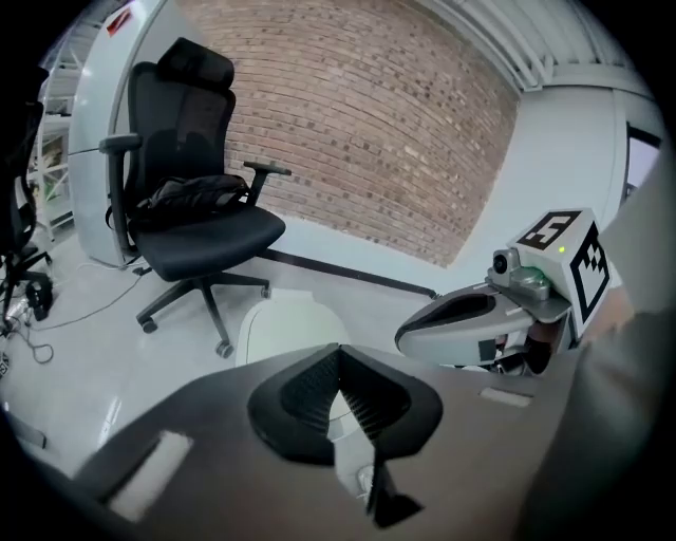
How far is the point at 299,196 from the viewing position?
1.014 m

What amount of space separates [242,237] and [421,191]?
125.0 cm

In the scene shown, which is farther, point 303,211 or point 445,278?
point 445,278

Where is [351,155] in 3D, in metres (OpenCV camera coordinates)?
(0.094, -0.729, 0.914)

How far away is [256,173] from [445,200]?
1389mm

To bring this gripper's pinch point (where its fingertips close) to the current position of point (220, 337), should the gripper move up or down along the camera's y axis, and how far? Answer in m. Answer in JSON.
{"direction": "down", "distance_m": 0.248}

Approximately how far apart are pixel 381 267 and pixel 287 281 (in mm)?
804

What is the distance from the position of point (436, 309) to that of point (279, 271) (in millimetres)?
1094

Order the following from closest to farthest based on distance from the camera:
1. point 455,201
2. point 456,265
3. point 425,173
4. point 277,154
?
point 277,154 < point 425,173 < point 455,201 < point 456,265

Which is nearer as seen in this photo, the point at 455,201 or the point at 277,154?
the point at 277,154

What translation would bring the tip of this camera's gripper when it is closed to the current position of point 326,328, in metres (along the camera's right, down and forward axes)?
(-0.029, 0.074, 0.214)

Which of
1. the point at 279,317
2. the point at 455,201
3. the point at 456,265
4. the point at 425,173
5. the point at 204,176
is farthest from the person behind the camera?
the point at 456,265

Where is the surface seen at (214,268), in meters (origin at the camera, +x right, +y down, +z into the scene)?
(-0.318, 0.003, 0.358)

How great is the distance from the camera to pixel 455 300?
5.32 inches

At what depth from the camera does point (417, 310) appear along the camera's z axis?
1320 millimetres

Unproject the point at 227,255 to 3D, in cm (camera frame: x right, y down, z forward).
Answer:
(-29.6, -3.4, 38.4)

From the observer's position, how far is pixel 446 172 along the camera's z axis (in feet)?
3.327

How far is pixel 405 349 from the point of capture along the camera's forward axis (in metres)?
0.114

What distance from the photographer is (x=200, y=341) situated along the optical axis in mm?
506

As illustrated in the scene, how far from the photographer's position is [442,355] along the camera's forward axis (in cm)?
9.4

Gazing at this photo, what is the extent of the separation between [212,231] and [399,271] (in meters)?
1.409

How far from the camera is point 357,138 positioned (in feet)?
2.817

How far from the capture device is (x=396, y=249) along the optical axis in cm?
133.6

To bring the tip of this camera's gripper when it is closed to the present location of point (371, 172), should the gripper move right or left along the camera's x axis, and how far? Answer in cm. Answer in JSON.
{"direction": "right", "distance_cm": 22.7}

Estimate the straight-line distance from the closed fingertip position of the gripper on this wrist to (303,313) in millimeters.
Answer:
245

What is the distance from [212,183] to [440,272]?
1.942m

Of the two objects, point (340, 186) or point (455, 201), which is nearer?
point (340, 186)
